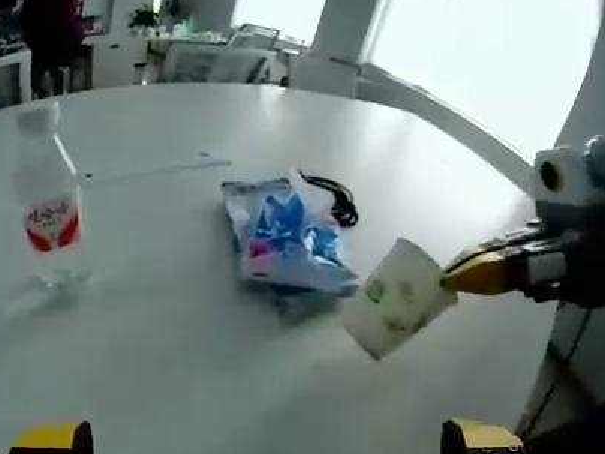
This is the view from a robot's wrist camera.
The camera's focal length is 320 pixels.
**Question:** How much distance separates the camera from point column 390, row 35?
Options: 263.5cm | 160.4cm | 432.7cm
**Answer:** 263.5cm

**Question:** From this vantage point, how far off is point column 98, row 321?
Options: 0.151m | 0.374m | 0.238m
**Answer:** 0.238m

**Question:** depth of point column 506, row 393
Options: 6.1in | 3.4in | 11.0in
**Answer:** 11.0in

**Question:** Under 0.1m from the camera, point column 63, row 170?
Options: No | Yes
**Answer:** No

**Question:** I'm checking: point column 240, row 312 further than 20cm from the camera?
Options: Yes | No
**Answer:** Yes

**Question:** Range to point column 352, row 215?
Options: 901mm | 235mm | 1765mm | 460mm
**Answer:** 460mm

